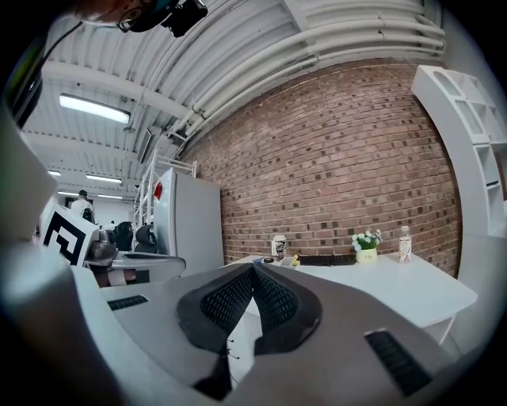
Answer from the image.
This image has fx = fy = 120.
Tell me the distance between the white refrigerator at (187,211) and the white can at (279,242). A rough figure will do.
approximately 75 cm

